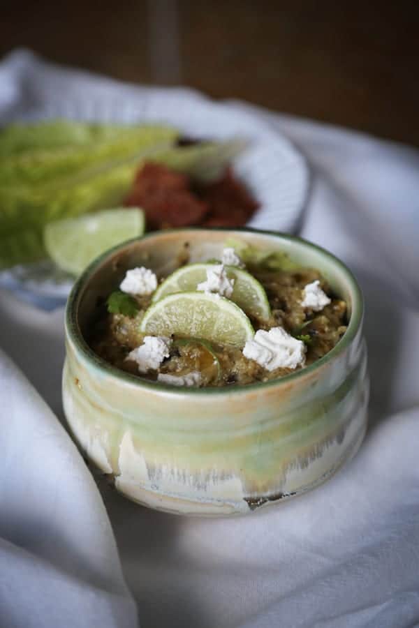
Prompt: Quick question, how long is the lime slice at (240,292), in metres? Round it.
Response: 0.04

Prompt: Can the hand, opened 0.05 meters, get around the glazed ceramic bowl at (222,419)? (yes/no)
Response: No

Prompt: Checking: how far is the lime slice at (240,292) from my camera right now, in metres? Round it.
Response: 0.50

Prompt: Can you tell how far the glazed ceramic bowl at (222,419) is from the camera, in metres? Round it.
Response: 0.44

